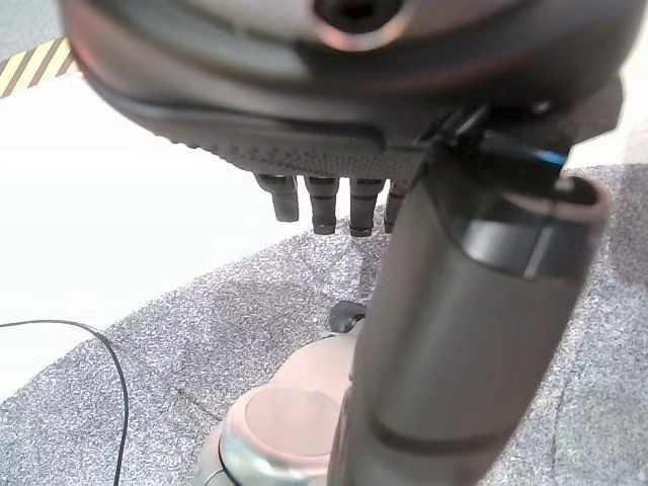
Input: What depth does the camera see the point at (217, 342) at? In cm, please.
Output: 49.7 cm
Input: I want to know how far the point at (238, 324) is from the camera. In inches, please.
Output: 19.6 in
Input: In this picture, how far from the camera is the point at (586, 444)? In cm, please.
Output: 44.4 cm
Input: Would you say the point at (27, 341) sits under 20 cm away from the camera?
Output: no
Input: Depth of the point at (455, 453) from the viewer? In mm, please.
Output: 72 mm
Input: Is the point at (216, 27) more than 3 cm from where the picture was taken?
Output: yes
